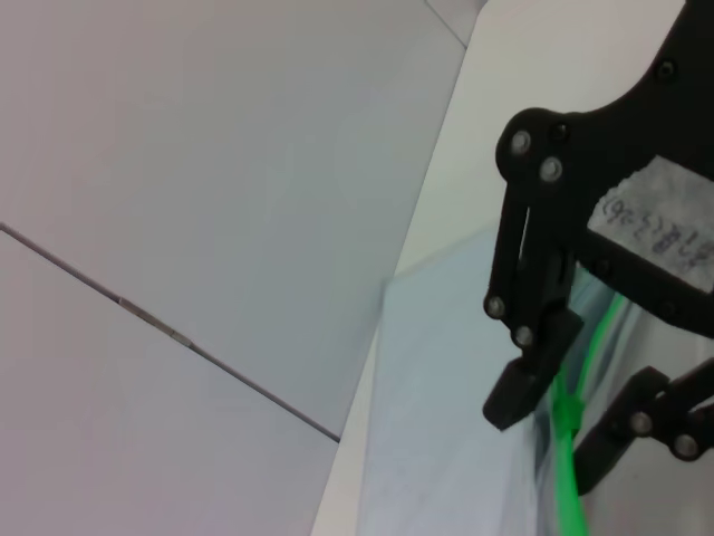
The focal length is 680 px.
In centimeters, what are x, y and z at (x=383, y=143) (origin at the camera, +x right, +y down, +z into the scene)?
(2.6, -9.7, 51.8)

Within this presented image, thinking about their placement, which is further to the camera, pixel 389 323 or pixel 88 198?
pixel 389 323

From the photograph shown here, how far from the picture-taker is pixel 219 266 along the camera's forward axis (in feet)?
1.329

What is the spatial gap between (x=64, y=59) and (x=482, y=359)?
27.8 cm

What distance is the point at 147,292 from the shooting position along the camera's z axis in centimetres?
37.3

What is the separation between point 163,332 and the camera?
37.5 cm

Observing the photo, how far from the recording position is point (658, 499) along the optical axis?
264 millimetres

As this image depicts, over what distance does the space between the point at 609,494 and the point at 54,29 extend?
13.77 inches

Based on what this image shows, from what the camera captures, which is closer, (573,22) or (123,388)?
(123,388)

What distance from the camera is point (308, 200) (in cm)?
46.0

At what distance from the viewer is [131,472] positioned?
1.160 ft

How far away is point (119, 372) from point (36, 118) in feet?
0.446

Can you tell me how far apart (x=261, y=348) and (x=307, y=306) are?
46 mm

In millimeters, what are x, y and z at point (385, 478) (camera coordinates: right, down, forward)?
(20, 118, 389)

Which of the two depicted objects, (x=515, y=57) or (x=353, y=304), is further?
(x=515, y=57)

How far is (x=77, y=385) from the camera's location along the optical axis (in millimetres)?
341

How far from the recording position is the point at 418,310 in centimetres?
46.0
